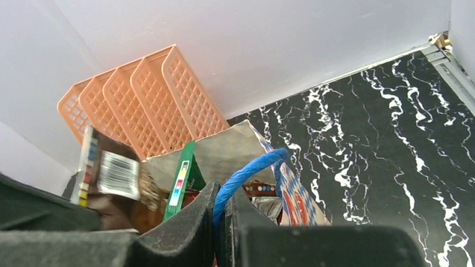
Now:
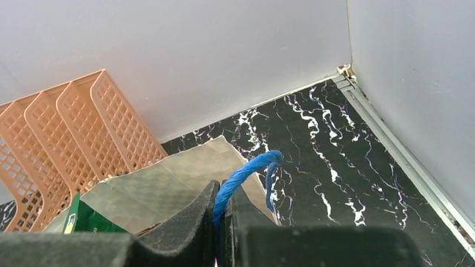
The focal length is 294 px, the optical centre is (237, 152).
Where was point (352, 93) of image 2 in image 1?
[446, 67]
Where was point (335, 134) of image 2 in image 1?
[424, 116]
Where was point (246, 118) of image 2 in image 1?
[317, 95]
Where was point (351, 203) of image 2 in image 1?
[441, 198]
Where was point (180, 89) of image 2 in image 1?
[248, 64]
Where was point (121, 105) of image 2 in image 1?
[190, 81]
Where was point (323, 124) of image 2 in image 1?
[409, 105]
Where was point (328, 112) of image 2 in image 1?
[415, 90]
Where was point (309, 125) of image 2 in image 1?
[391, 105]
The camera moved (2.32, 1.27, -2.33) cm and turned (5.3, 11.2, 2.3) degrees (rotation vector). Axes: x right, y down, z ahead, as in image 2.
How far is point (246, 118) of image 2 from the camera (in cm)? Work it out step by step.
Match in image 1: (317, 95)
Lens distortion: small
Corrected for the turn = (317, 95) rotated by (-5.3, -11.2, -2.3) degrees = (255, 122)
Disparity in x = 255 - 246 = 9 px, too small to triangulate
Estimated depth ~ 76.6 cm
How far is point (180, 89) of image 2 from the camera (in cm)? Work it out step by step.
Match in image 1: (248, 64)
Lens distortion: small
Corrected for the turn = (248, 64) rotated by (-5.3, -11.2, -2.3) degrees = (188, 93)
Disparity in x = 188 - 180 = 8 px, too small to triangulate
Estimated depth ~ 75.3 cm
